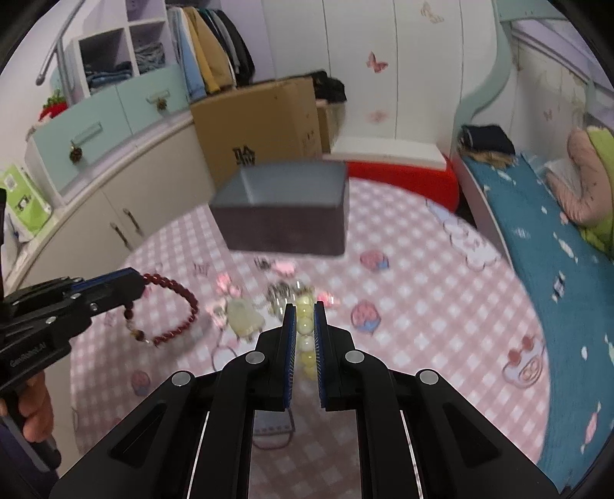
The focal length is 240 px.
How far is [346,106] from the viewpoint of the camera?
1.246 m

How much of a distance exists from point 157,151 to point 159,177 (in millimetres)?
103

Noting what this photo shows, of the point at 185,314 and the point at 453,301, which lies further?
the point at 185,314

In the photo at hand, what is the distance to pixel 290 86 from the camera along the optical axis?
2.218 feet

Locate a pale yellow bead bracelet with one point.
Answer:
[304, 330]

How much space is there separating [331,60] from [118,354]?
156.4 centimetres

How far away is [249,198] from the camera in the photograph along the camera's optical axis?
0.331 metres

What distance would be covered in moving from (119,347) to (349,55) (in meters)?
1.566

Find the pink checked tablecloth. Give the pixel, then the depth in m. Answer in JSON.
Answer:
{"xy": [422, 307], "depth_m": 0.197}

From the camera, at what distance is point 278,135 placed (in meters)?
0.787

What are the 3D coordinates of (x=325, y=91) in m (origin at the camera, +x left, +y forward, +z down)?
(-0.119, 1.007, -0.843)

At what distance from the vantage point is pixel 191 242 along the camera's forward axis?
31.1cm

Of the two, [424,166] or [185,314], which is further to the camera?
[424,166]

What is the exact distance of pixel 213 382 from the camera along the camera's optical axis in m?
0.071

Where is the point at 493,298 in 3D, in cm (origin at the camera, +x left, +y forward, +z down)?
(-19.7, 18.3, 4.4)

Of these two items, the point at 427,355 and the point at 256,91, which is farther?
the point at 256,91

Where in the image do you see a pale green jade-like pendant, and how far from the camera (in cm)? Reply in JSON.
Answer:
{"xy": [244, 317], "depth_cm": 21.1}

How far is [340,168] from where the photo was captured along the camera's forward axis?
272 millimetres

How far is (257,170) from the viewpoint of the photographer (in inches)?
11.66

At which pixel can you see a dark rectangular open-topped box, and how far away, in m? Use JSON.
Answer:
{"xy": [284, 215], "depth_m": 0.226}

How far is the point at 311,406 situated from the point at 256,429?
4.7 centimetres
